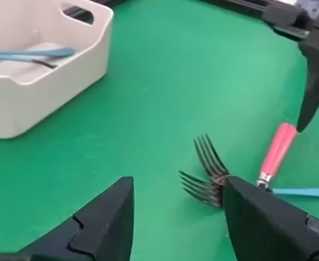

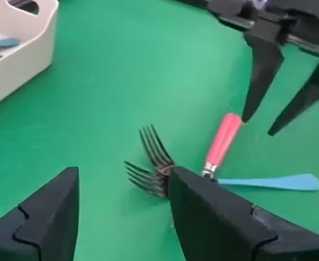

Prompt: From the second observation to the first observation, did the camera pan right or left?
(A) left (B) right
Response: A

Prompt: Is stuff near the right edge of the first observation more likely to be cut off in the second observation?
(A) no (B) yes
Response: A

